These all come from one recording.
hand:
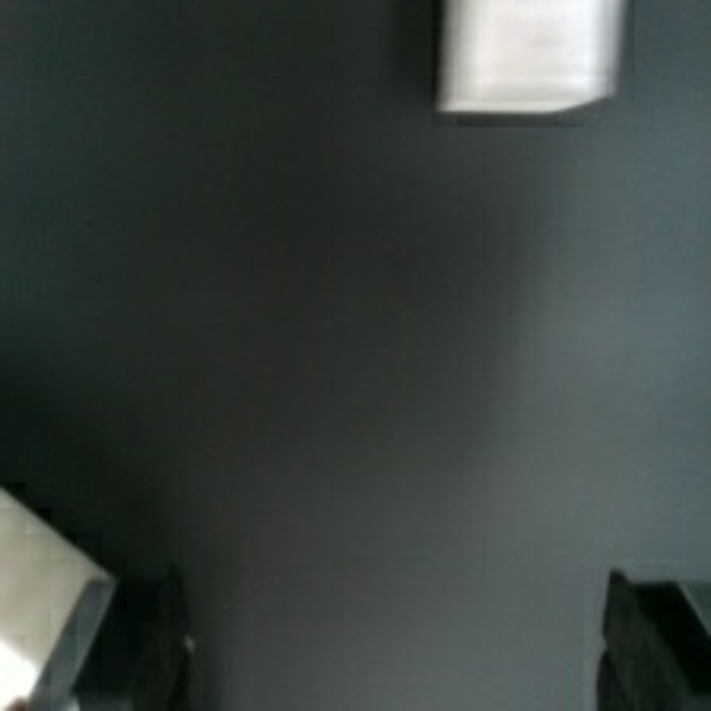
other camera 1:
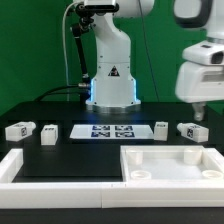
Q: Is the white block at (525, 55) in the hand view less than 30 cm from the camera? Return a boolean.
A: true
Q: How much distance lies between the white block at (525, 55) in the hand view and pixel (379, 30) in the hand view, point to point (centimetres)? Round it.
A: 5
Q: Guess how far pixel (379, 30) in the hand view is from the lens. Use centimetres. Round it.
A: 14
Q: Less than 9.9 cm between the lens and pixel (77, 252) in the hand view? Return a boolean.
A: false
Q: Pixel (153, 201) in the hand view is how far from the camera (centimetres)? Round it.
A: 14
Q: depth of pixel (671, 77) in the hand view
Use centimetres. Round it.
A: 14
